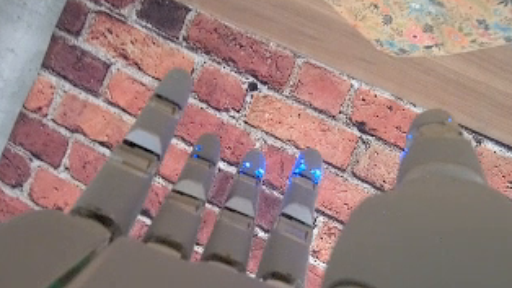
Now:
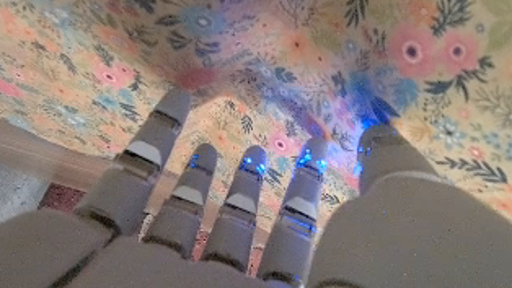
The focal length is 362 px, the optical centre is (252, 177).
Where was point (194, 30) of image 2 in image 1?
out of view
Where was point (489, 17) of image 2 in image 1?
out of view
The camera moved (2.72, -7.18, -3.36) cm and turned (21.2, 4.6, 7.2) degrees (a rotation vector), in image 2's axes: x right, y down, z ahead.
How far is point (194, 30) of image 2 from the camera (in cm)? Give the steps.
Match in image 1: out of view, so can't triangulate
Estimated depth ≈ 13.4 cm
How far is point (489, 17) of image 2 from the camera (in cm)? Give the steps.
Match in image 1: out of view, so can't triangulate
Estimated depth ≈ 9.0 cm
